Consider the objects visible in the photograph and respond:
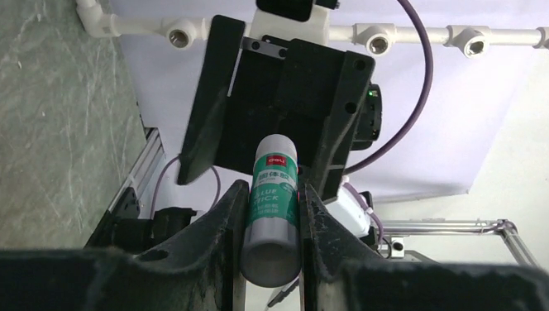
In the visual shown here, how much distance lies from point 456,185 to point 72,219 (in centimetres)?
98.1

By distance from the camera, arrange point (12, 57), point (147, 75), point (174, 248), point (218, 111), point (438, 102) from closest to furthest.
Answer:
point (174, 248) < point (218, 111) < point (12, 57) < point (147, 75) < point (438, 102)

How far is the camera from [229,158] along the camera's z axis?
0.254 m

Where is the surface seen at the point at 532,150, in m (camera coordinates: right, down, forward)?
(0.743, -0.013, 0.981)

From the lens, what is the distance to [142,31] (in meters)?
0.555

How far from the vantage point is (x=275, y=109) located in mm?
252

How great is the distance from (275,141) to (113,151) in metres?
0.562

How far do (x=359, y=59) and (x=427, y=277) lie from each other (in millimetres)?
219

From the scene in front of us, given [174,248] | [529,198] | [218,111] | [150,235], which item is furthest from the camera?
[529,198]

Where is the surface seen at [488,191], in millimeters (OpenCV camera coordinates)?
(662, 111, 1070)

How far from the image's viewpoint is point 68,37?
20.38 inches

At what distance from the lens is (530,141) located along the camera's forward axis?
958 millimetres

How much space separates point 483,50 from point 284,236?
0.569 metres

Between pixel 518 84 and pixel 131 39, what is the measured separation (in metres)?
0.881

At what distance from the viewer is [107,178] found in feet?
2.076

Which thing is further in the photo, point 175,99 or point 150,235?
point 175,99

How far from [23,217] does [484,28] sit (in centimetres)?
69.5

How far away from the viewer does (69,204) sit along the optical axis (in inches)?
20.80

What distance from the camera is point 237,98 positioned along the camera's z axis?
25.5cm

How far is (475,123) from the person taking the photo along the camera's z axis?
2.904 ft

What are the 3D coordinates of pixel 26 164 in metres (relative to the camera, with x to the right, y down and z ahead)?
(-0.298, 0.010, 0.443)

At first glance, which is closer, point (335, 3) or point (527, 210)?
point (335, 3)

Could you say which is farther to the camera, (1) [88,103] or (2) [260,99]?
(1) [88,103]
